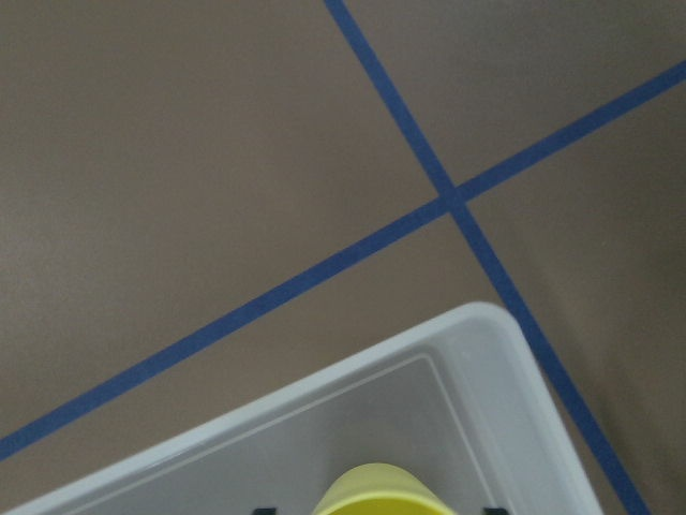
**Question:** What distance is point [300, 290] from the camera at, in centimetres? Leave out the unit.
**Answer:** 26.5

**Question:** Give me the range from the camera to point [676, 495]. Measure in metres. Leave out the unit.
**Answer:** 0.244

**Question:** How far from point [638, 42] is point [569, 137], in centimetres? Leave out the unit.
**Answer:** 7.3

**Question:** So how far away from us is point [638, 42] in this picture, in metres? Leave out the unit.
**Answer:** 0.286

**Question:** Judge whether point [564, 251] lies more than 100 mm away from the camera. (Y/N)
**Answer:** Y

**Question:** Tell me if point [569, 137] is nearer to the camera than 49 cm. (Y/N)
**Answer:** Y

